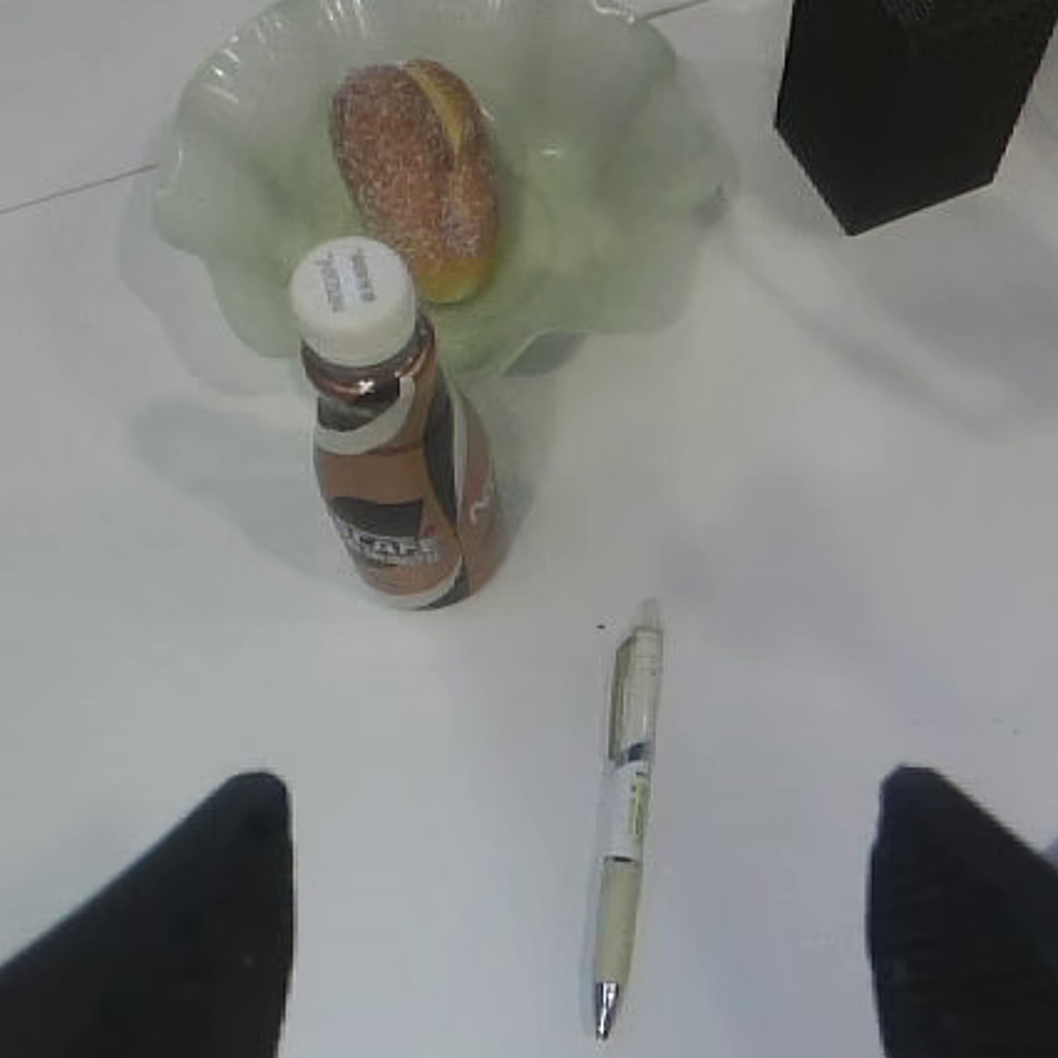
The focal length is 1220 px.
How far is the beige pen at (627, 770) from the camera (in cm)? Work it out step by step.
Physical size ≈ 14.6 cm
Opposite edges: (603, 1039), (642, 612)
Size in the image = √((642 − 603)² + (1039 − 612)²) = 429 px
Depth = focal length × physical size ÷ size in the image = 1220 × 14.6 ÷ 429 = 41.5 cm
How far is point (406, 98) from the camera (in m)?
0.479
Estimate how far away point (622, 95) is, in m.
0.517
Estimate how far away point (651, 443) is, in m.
0.482
